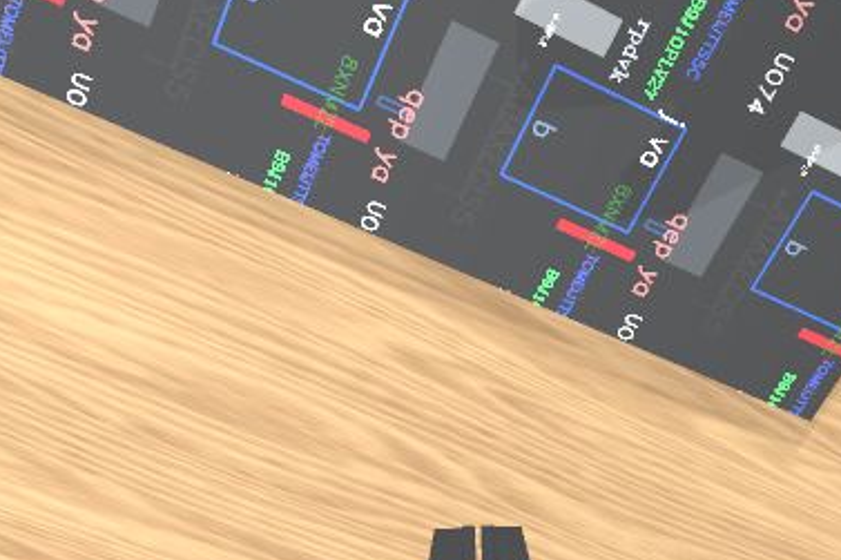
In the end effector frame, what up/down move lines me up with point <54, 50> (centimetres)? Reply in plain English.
Target offset 7.1 cm up.

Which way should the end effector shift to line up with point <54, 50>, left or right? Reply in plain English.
Point <54, 50>? left.

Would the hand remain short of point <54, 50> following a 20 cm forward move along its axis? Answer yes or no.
no

